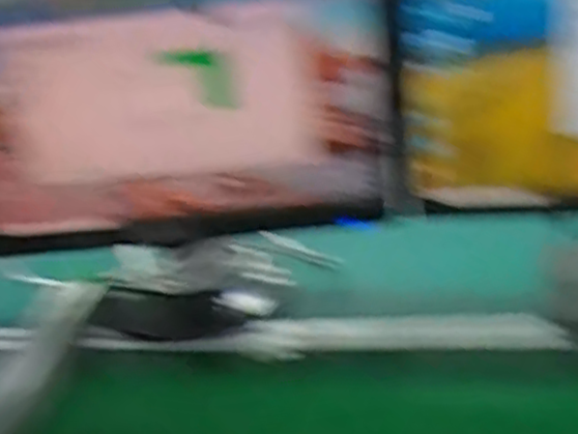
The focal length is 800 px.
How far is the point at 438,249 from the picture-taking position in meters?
0.834

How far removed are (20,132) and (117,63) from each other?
0.135 m

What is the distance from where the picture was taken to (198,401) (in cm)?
73.1

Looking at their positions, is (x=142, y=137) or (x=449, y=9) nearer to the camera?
(x=449, y=9)

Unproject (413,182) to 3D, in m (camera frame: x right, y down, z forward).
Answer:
(0.121, -0.033, 0.783)

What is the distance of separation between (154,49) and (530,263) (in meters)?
0.441

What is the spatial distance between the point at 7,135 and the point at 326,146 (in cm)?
31.2

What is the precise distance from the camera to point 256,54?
2.403 feet

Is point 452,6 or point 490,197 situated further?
point 490,197

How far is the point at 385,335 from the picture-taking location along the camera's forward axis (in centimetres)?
79.4

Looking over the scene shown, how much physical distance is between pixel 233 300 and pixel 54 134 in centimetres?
27.0

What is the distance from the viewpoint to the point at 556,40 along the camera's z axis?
2.222ft

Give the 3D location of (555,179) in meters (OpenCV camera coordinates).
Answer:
(0.242, -0.034, 0.738)

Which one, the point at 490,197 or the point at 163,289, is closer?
the point at 490,197

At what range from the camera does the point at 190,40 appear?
0.706 m

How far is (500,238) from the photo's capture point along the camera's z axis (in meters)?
0.827

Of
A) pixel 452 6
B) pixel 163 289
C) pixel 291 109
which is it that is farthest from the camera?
pixel 163 289

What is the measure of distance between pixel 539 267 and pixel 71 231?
0.487 metres

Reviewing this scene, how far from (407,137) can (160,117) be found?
0.238m

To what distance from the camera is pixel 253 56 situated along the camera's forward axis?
2.406ft

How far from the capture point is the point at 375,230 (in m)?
0.838

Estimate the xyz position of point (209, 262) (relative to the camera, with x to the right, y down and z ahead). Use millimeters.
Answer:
(-86, 50, 868)

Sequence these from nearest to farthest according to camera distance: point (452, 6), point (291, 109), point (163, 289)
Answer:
point (452, 6) → point (291, 109) → point (163, 289)
